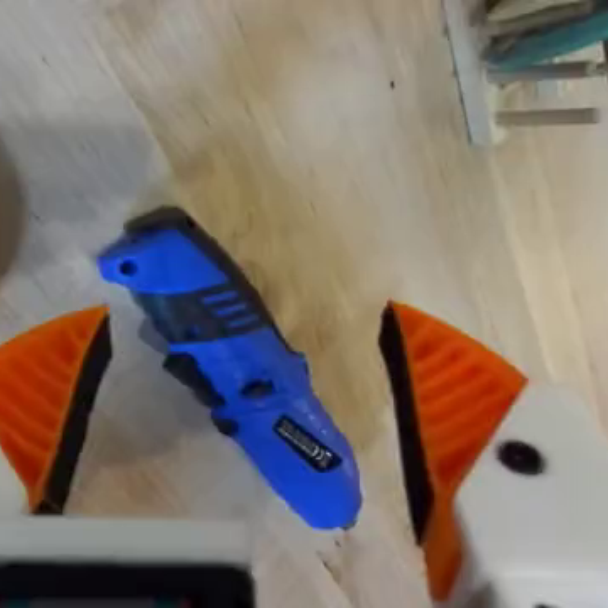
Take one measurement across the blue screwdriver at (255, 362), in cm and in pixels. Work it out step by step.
True size: about 4.4 cm
Edges: (203, 401), (285, 341)
Size in pixels = sqrt((285 - 203)^2 + (401 - 341)^2) = 102 px
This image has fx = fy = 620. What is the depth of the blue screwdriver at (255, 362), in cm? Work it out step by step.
Depth = focal length * true size / size in pixels = 620 * 4.4 / 102 = 26.7 cm
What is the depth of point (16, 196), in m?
0.244
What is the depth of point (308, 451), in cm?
27.7
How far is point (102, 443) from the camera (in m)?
0.288
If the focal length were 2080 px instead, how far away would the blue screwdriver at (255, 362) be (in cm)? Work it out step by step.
Depth = focal length * true size / size in pixels = 2080 * 4.4 / 102 = 89.7 cm
